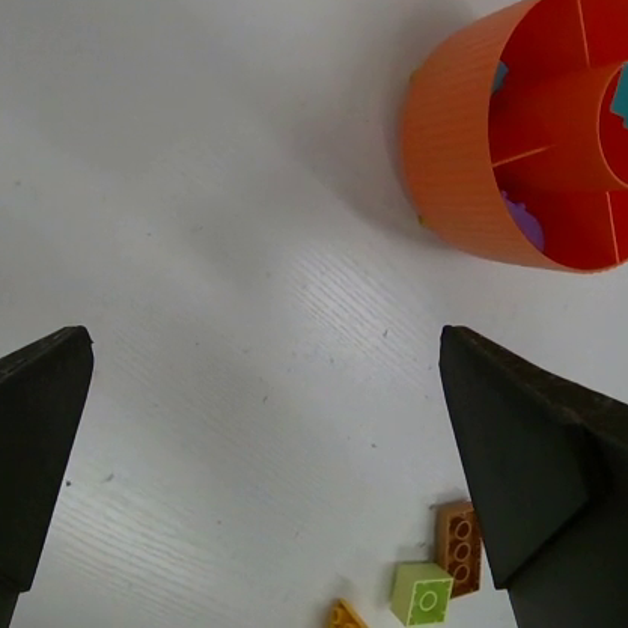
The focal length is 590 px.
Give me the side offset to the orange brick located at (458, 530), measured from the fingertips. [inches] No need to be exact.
right: 5
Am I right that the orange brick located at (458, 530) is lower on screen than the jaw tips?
yes
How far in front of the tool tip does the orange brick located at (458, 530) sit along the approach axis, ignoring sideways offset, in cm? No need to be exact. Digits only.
4
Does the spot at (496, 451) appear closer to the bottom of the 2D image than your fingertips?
yes
